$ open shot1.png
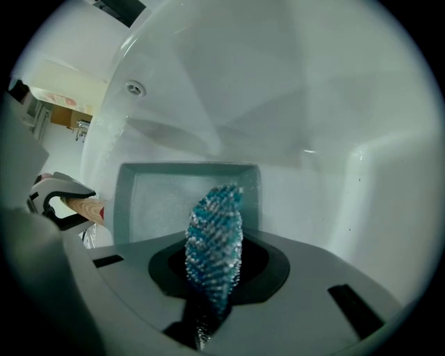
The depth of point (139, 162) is 12.0cm.
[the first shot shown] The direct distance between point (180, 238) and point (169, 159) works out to 14.4cm.
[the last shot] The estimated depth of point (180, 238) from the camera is 7.4cm.
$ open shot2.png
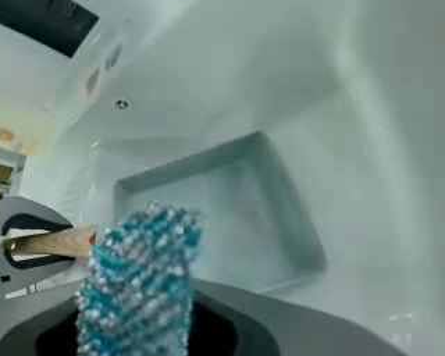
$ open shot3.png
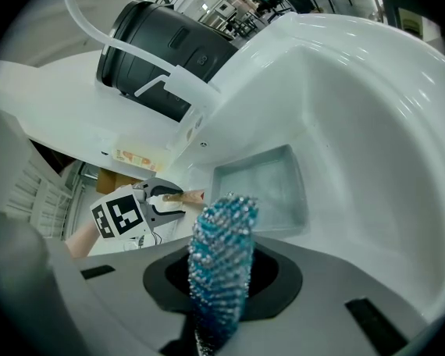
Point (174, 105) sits 59.3cm from the camera.
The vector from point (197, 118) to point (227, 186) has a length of 20.2cm.
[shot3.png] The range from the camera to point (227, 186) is 30.8cm.
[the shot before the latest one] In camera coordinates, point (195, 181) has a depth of 26.8cm.
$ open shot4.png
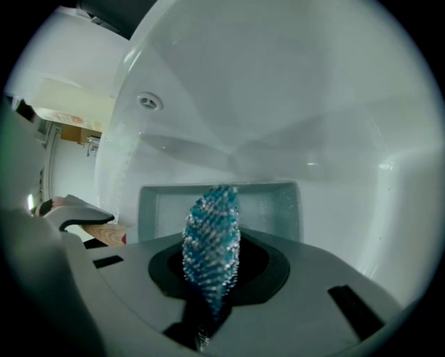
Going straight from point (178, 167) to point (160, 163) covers 3.3cm.
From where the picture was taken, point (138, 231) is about 10.5cm away.
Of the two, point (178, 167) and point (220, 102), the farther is point (178, 167).
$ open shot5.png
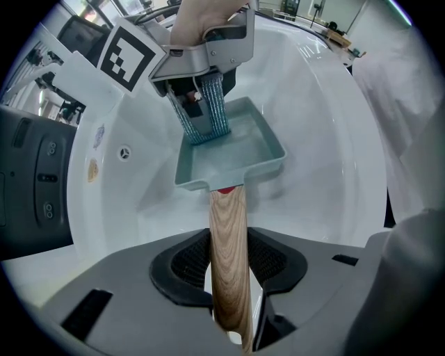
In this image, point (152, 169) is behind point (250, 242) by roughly 10.5cm.
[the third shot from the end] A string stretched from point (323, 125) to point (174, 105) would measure 71.0cm.
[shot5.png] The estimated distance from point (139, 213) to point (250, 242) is 17.8cm.
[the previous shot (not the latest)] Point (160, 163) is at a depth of 17.1cm.
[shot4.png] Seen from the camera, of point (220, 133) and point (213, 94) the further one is point (220, 133).
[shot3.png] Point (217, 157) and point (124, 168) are 134.1cm apart.
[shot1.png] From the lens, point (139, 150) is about 16.6cm away.
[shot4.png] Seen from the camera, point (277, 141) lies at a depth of 9.5cm.
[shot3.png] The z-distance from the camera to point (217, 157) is 34.6cm.
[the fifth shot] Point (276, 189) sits 16.2cm from the camera.
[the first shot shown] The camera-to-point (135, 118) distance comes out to 14.0cm.
